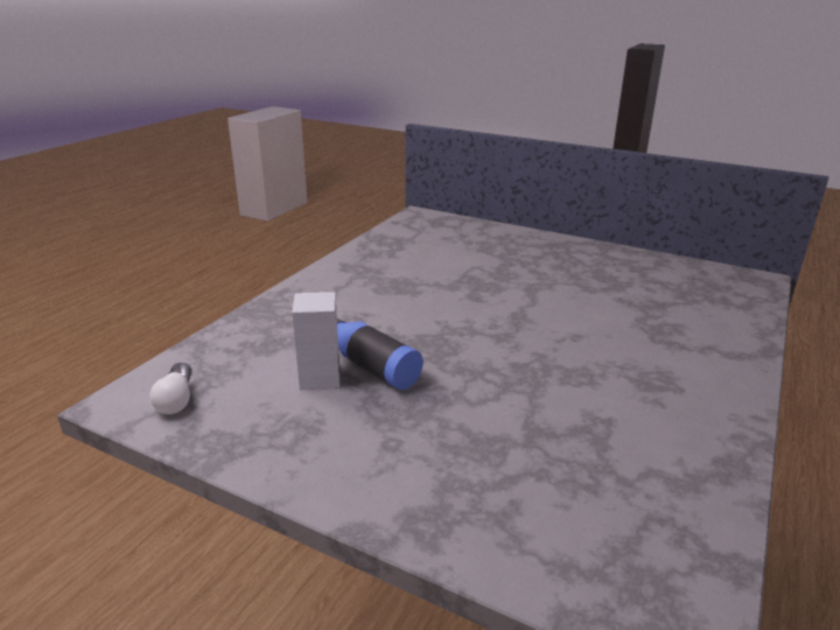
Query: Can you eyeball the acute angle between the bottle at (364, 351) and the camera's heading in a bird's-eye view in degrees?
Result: 45
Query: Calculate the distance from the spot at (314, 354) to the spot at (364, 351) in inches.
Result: 2.6
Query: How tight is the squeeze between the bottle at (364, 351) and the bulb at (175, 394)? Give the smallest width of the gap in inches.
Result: 6.9
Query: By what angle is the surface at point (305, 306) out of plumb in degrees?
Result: 88
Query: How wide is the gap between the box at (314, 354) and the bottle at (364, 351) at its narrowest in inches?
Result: 0.2
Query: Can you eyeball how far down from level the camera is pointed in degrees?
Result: 28
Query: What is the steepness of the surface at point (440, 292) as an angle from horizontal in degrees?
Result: 0
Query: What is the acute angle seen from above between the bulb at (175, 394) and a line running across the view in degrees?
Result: 87
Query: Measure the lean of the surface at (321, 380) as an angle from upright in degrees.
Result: 0
